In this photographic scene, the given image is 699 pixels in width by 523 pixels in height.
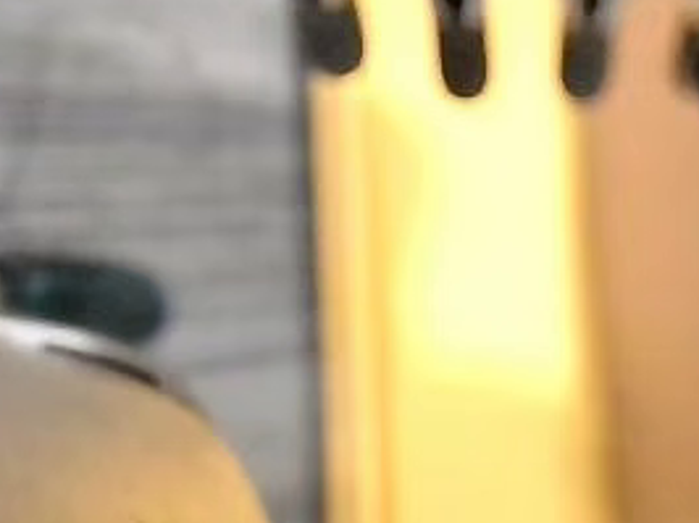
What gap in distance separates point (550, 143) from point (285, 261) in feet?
0.796

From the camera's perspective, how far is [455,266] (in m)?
0.456

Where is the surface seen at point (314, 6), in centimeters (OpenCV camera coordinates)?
(-0.6, -4.7, 15.0)

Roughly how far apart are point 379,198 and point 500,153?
0.081m

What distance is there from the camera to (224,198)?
2.014ft

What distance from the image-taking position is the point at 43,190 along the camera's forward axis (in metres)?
0.567

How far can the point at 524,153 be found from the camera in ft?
1.540

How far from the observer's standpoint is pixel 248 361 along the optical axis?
621mm

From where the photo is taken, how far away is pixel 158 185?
0.595 metres

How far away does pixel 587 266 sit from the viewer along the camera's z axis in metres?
0.480

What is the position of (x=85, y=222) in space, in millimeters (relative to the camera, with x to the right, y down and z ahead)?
(-173, -27, 576)

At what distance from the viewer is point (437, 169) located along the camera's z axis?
45.2 cm

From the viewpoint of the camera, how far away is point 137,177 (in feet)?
1.934

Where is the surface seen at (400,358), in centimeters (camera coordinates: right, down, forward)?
(3.0, 5.4, 44.6)
